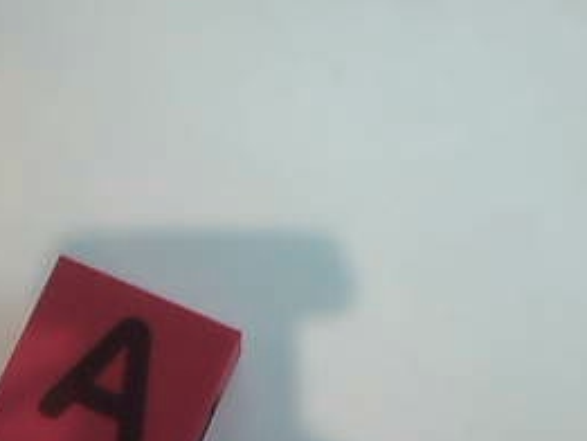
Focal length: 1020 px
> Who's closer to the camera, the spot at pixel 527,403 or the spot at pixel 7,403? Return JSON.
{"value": "spot at pixel 7,403"}
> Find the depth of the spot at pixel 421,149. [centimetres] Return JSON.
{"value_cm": 32.9}
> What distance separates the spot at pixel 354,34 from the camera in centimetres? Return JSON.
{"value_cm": 33.8}
